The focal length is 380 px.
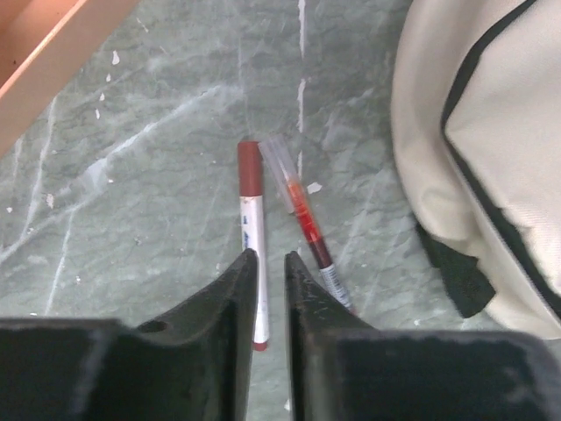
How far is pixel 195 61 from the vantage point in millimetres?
206

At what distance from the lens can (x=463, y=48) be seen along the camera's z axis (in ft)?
0.554

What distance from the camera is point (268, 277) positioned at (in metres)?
0.230

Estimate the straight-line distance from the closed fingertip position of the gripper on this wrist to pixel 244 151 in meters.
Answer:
0.083

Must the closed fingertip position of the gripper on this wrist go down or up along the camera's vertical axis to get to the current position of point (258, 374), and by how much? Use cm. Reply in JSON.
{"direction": "down", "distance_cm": 8.5}

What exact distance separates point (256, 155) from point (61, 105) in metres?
0.104

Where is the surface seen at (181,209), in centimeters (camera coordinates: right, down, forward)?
(-5.6, -0.1, 21.5)

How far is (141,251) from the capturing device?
8.39 inches

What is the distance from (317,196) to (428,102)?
0.264 feet

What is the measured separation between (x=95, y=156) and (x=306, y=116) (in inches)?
4.65

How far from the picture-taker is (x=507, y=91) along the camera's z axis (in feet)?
0.511

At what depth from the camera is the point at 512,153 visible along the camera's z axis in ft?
0.541

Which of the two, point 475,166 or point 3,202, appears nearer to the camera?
point 475,166

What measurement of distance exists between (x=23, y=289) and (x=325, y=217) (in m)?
0.173

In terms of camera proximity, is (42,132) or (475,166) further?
(42,132)

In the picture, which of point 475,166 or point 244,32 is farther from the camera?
point 244,32

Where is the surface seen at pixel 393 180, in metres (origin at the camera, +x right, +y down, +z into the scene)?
(0.071, -0.019, 0.238)

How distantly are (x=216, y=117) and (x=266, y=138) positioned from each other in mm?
31

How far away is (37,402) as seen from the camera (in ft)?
0.100

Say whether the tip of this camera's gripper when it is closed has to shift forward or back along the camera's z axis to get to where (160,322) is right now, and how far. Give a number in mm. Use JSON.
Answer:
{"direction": "back", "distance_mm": 70}

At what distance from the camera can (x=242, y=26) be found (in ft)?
0.685

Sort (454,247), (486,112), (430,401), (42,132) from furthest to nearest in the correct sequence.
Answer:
(454,247) → (42,132) → (486,112) → (430,401)

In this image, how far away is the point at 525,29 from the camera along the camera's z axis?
14.4cm

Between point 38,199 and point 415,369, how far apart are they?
0.717ft

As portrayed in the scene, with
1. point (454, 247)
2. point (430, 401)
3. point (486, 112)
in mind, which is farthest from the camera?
point (454, 247)

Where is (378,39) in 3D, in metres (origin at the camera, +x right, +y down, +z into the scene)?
(0.059, -0.102, 0.225)

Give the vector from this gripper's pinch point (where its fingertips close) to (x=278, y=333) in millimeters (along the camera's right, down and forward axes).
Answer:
(2, 58, 86)
